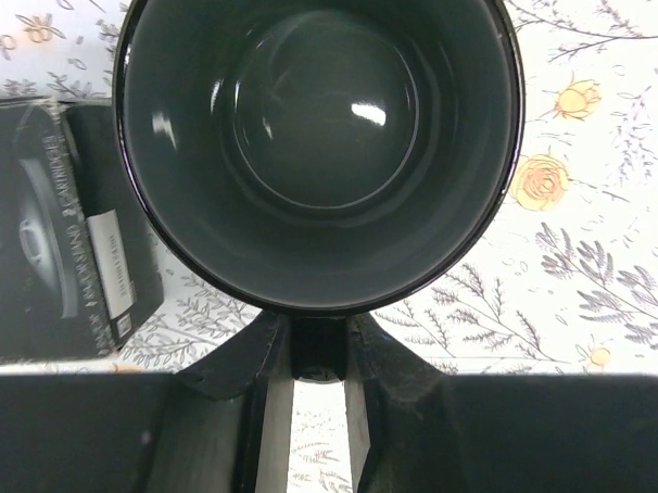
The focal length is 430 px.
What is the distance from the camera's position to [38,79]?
185mm

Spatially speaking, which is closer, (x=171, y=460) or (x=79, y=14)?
(x=171, y=460)

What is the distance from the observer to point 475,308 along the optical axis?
21.9cm

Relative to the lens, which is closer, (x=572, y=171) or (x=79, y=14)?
(x=79, y=14)

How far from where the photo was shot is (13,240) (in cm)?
15.2

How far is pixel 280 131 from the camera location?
133mm

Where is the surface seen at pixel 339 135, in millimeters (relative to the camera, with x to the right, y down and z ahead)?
(3, -35, 135)

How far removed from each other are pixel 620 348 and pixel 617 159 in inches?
4.00

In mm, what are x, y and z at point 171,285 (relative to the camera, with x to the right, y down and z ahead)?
(-80, 19, 213)

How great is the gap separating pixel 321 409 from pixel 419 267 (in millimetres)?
157

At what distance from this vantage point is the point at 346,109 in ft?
0.43

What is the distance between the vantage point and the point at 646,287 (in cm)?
21.7

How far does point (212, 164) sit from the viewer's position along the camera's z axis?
121 mm

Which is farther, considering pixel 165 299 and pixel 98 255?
pixel 165 299

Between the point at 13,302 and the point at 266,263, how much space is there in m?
0.11

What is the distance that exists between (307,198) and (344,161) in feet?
0.06

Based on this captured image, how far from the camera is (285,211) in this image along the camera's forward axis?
136 mm

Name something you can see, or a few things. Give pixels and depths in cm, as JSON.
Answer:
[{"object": "dark grey mug", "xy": [316, 127], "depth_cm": 13.3}, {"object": "black box", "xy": [50, 235], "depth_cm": 15.1}]
